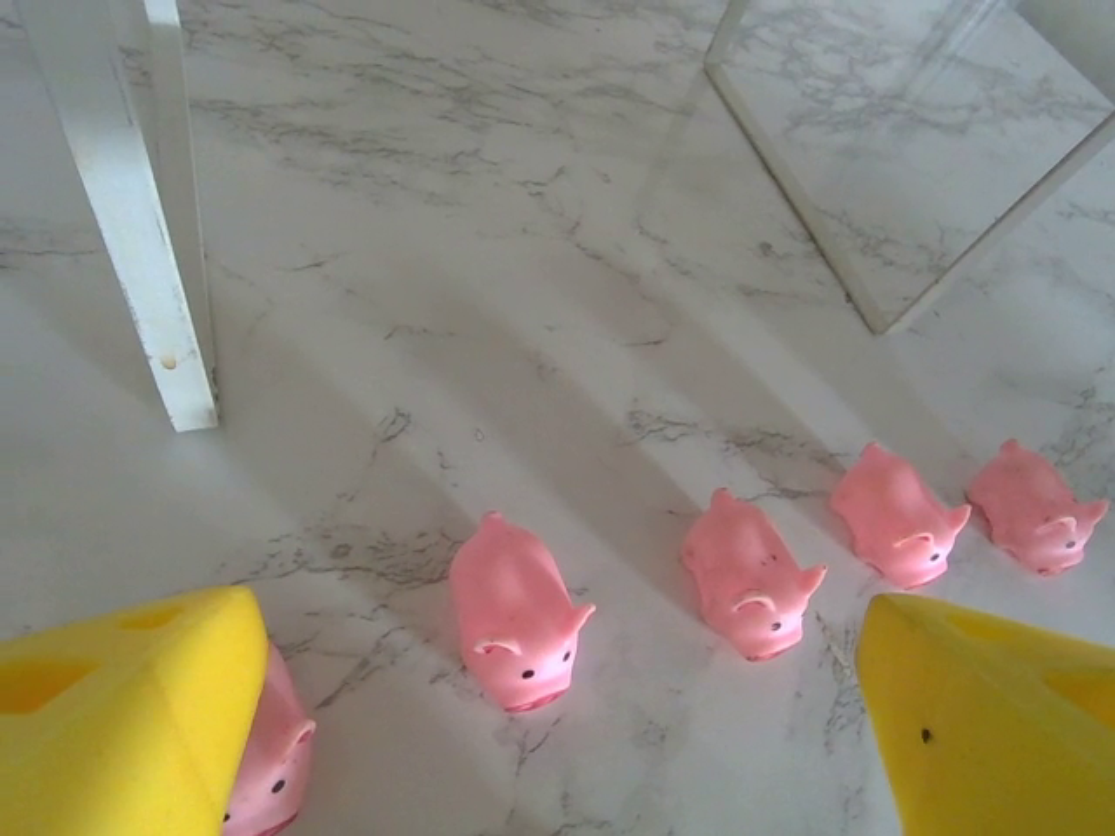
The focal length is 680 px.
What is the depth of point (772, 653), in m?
0.199
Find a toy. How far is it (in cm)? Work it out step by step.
Location: (520, 622)
Opposite edges: (460, 549), (569, 685)
Apparent size = √((569 - 460)² + (685 - 549)²) = 174 px
Actual size ≈ 4.5 cm
Depth = focal length × actual size / apparent size = 680 × 4.5 / 174 = 17.6 cm
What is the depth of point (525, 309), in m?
0.260
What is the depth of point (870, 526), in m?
0.232
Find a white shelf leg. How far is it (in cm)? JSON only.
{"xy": [72, 35], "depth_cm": 10.4}
